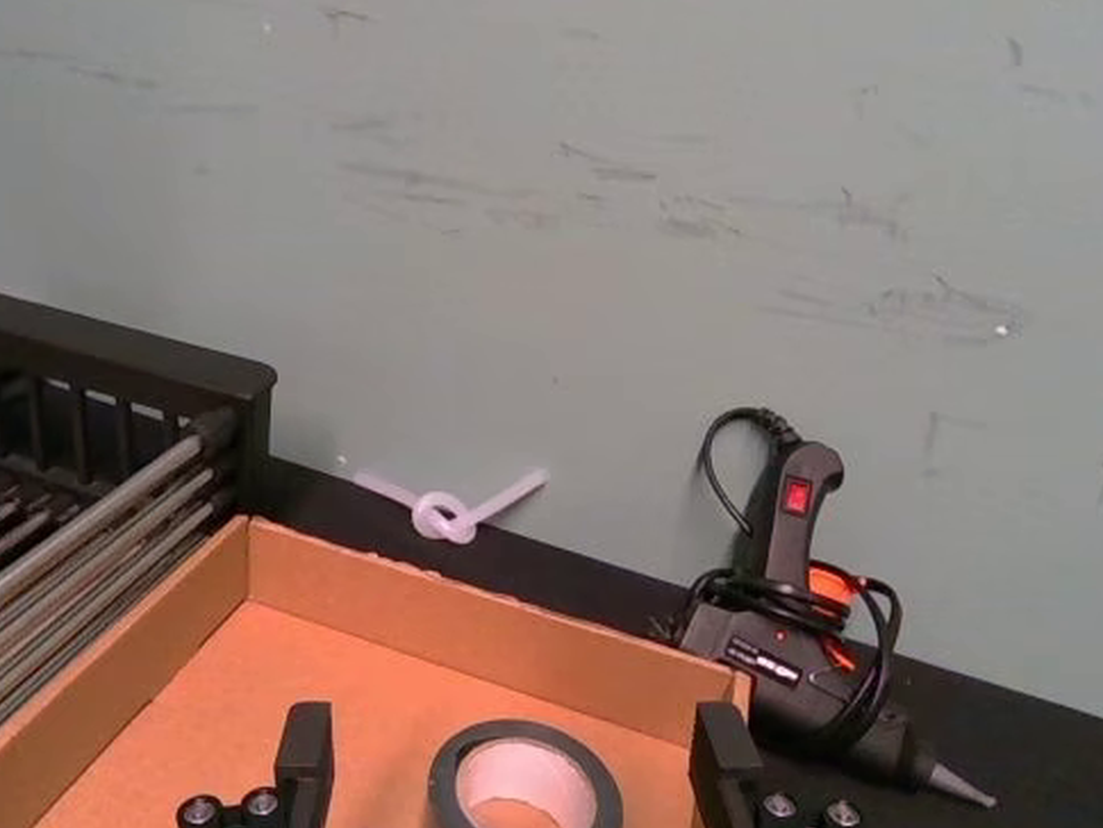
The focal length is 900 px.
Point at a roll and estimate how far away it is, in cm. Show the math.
Pixel: (526, 806)
Edge pixels: (426, 815), (622, 815)
Apparent size = 622 - 426 = 196 px
Actual size ≈ 5.9 cm
Distance = focal length × actual size / apparent size = 900 × 5.9 / 196 = 27.1 cm
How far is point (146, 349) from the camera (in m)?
0.371
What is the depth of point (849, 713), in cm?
31.6
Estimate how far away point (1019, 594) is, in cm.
36.1
